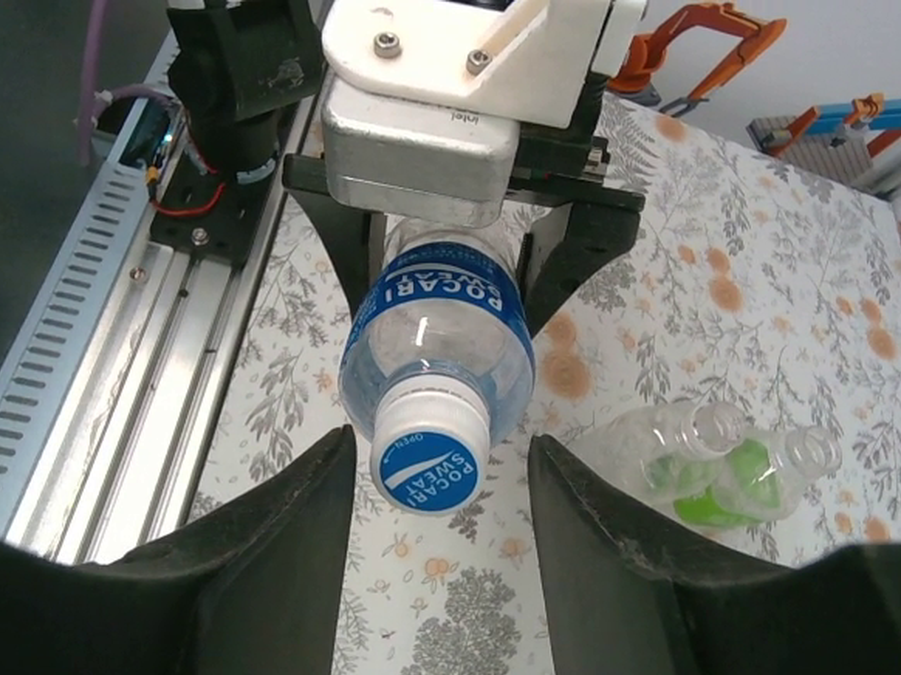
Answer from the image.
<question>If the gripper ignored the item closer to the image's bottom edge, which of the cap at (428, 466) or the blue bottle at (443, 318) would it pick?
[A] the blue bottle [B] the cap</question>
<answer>[A] the blue bottle</answer>
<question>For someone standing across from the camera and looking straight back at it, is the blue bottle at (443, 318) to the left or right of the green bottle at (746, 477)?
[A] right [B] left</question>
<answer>[A] right</answer>
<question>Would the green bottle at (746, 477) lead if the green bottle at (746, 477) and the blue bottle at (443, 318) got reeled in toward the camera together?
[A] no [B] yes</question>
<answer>[A] no</answer>
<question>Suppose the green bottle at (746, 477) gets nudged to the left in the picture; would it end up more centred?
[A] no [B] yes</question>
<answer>[B] yes</answer>
